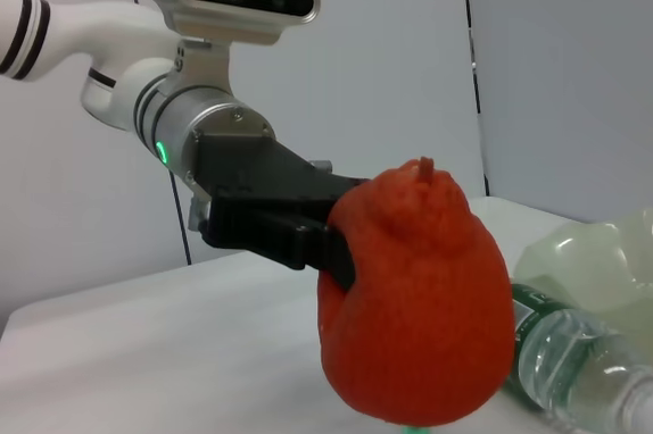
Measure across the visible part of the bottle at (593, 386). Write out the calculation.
Actual size ~ 5.8 cm
Edges: (569, 424), (625, 340)
Size in pixels = sqrt((625 - 569)**2 + (424 - 340)**2) = 101 px
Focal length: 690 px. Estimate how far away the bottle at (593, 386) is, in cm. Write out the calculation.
Depth = focal length * actual size / size in pixels = 690 * 5.8 / 101 = 39.6 cm
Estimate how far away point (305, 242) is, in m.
0.24
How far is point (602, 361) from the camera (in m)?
0.37
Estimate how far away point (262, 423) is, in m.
0.44
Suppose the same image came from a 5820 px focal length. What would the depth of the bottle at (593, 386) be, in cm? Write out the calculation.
Depth = focal length * actual size / size in pixels = 5820 * 5.8 / 101 = 334.2 cm
